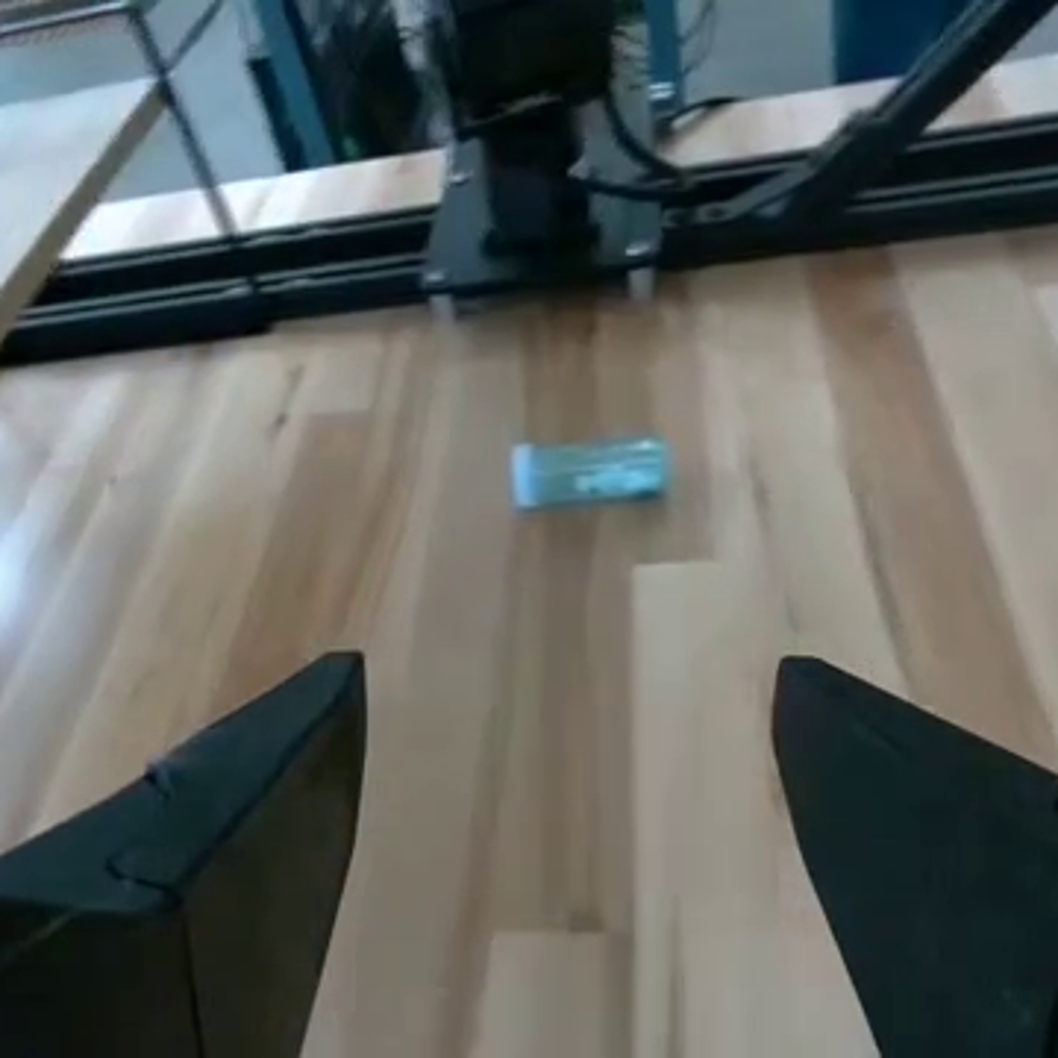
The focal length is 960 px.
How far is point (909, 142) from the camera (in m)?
0.45
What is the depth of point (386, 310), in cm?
54.4
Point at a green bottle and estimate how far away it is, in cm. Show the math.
Location: (589, 468)
Edge pixels: (511, 478), (667, 469)
Size in pixels = sqrt((667 - 511)**2 + (478 - 469)**2) = 156 px
Physical size ~ 6.5 cm
Distance from the camera = focal length * physical size / size in pixels = 960 * 6.5 / 156 = 40.0 cm
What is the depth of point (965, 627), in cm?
33.1
